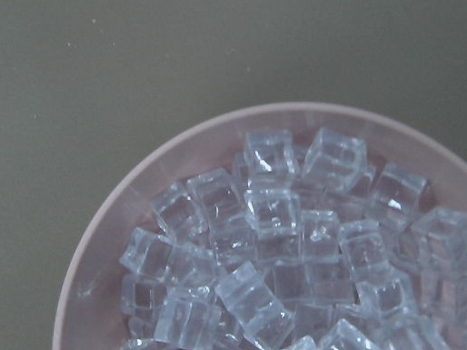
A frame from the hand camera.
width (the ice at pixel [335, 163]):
2.7 cm
